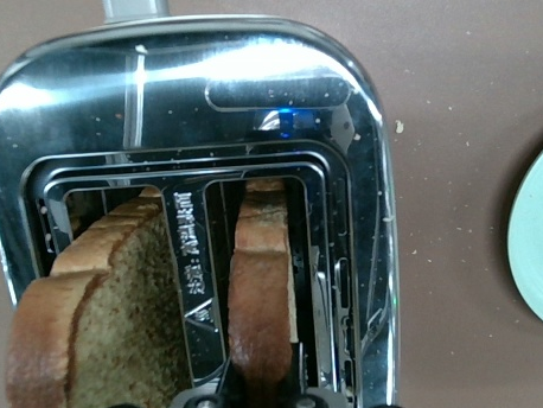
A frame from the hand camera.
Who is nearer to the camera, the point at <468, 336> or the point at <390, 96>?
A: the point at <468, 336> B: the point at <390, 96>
B
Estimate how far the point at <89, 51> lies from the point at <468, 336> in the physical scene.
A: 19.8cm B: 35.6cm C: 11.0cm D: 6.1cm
B
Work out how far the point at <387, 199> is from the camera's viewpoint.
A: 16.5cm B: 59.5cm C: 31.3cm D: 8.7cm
A
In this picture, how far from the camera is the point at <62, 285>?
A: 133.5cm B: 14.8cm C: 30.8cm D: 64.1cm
B
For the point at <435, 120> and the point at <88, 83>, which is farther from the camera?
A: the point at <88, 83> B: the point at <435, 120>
B
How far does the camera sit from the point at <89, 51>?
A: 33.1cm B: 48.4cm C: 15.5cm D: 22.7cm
C
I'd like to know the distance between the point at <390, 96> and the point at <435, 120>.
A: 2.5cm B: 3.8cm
B
